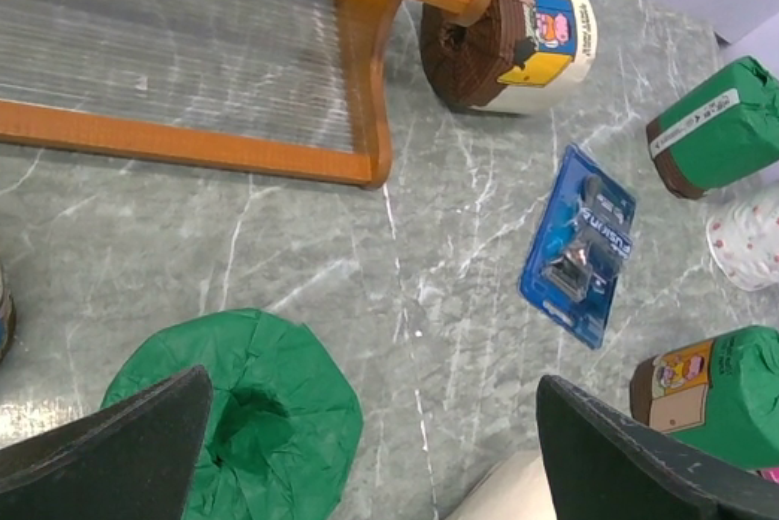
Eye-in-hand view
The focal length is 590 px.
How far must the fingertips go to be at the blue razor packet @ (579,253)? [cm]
42.7 cm
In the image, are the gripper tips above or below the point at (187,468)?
above
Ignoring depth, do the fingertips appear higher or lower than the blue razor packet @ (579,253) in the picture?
lower
